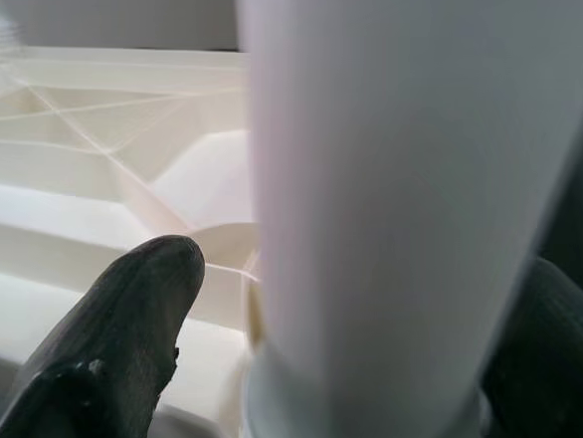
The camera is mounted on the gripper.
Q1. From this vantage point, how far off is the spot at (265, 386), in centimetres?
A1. 6.7 cm

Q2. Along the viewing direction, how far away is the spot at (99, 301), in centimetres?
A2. 6.5 cm

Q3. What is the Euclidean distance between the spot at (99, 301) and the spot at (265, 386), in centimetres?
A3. 3.0 cm

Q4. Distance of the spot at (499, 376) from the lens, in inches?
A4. 2.6 in

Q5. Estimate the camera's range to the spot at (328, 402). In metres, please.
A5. 0.061 m

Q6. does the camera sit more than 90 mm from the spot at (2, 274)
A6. yes

